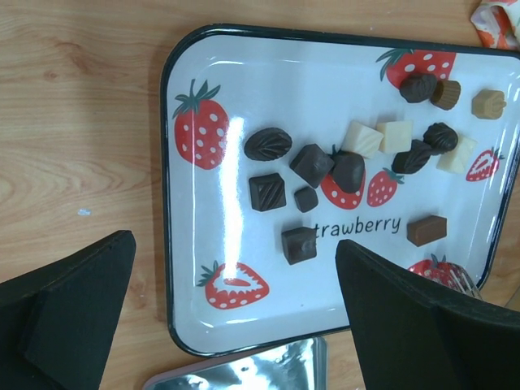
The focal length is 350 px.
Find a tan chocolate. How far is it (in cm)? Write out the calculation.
Position in the image: (488, 105)
Edge pixels: (488, 89), (488, 119)
Size in pixels = 119 - 89 = 30 px
Actual size ~ 2.6 cm
Distance from the camera = focal length * actual size / size in pixels = 350 * 2.6 / 30 = 30.3 cm
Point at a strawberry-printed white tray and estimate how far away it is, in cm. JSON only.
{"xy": [253, 79], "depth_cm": 25.8}
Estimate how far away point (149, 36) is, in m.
0.234
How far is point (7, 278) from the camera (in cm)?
25.2
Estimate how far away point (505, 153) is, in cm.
35.1
